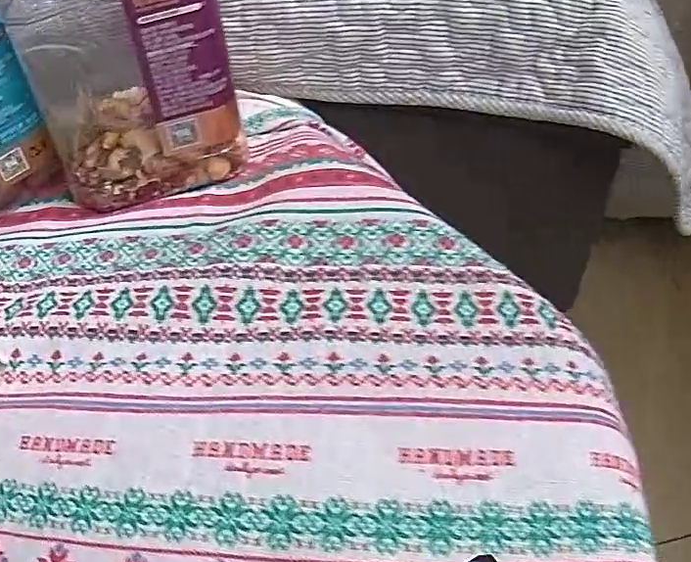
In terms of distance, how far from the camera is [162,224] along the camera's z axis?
277mm

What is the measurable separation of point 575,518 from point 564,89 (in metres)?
0.245

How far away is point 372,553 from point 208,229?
0.531 feet

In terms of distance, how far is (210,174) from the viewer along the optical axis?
0.990 feet

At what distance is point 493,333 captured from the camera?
0.239 m

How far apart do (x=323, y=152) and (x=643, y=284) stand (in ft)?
1.577

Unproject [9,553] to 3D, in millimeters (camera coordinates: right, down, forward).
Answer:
(-114, 92, 169)

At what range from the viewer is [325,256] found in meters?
0.260

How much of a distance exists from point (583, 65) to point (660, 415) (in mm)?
351

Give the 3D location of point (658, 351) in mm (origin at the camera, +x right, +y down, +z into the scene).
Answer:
(328, 55, 565)

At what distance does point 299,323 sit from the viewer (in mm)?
242

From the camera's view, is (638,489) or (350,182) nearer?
(638,489)

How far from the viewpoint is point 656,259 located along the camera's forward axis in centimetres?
65.5

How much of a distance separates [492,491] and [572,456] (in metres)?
0.034

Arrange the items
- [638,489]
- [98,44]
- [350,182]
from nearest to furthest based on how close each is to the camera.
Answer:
[638,489], [98,44], [350,182]

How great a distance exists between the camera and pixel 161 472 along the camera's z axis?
19.4 centimetres

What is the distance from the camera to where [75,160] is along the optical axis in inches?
10.87

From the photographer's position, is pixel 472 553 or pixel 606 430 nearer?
pixel 472 553

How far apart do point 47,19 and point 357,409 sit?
20.6cm

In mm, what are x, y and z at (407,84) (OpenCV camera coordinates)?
(42, -121, 358)

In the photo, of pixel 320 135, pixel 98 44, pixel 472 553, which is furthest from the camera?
pixel 320 135

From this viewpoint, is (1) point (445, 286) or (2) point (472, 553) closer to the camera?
(2) point (472, 553)

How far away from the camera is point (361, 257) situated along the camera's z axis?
25.9 centimetres
